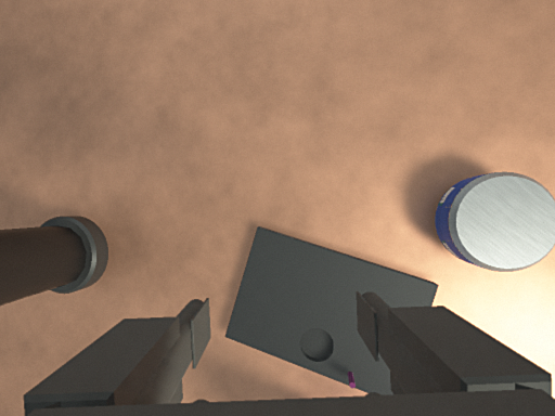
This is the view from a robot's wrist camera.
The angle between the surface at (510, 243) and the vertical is 90 deg.
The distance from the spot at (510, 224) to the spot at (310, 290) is 18.1 cm.
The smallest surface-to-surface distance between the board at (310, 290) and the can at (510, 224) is 3.1 cm.
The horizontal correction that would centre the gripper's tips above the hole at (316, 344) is 8.8 cm.
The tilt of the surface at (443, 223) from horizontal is 89 deg.
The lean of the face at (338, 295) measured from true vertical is 90 deg.
